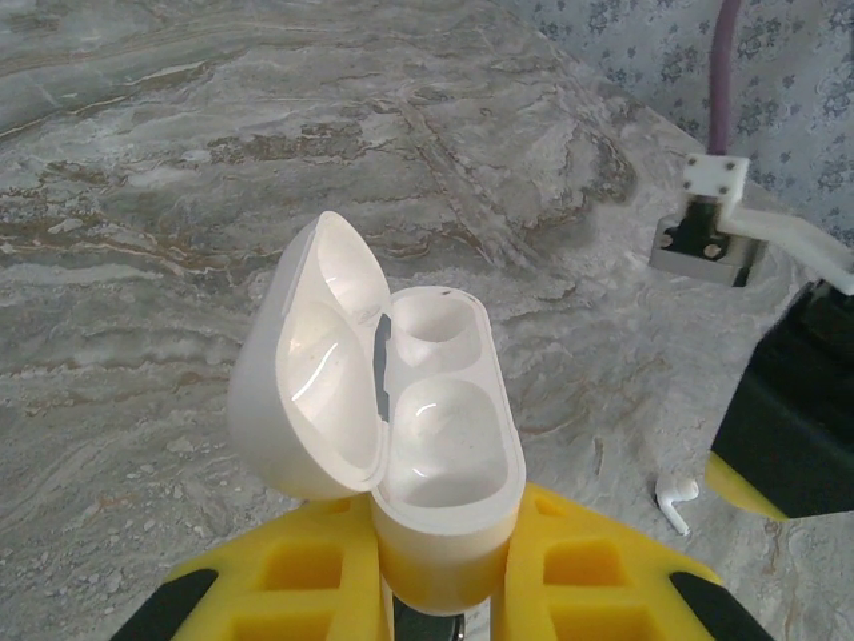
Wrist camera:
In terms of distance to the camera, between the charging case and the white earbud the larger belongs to the white earbud.
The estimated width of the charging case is 1.7 inches.
